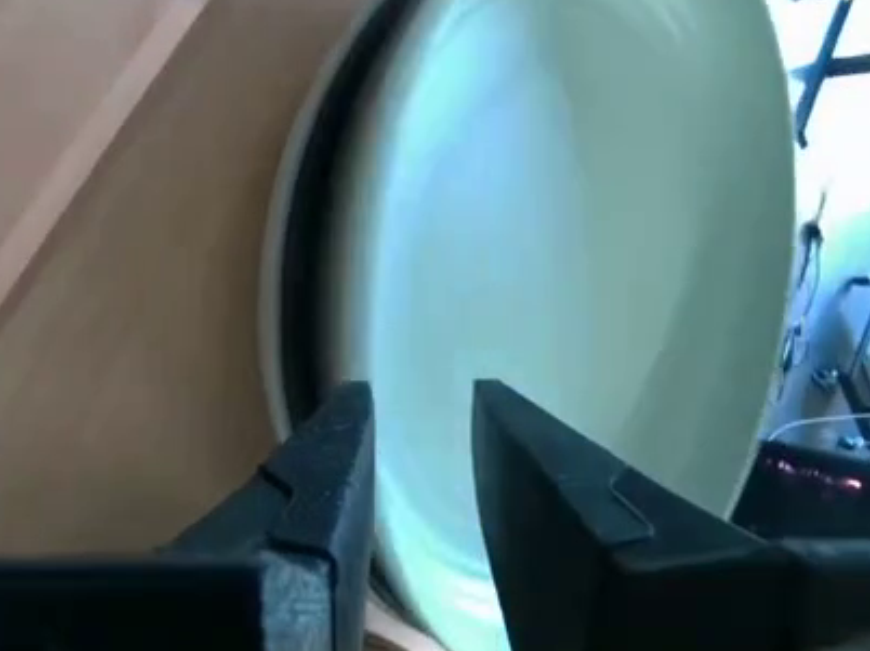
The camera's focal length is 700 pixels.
<question>Which horizontal and vertical shift centers the end effector on the white plate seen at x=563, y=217, in millimeters?</question>
<answer>Right 46 mm, up 5 mm.</answer>
<question>Give the along-axis distance from the fingertip plane to the white plate. Answer in millimeters.</question>
<answer>98 mm.</answer>
